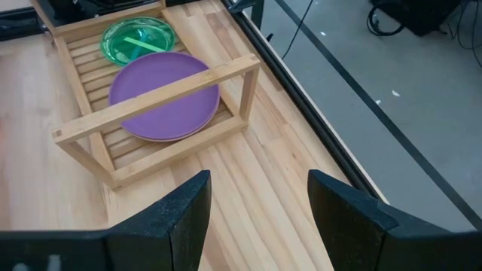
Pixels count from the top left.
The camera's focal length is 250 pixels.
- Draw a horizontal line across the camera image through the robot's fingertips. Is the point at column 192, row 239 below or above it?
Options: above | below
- below
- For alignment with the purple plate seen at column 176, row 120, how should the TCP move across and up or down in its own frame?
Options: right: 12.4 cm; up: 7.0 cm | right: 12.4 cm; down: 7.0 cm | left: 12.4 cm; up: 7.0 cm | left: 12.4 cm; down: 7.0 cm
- left: 12.4 cm; down: 7.0 cm
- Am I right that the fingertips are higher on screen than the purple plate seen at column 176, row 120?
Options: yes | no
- no
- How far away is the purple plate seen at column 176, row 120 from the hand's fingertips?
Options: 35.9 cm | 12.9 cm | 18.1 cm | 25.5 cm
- 35.9 cm
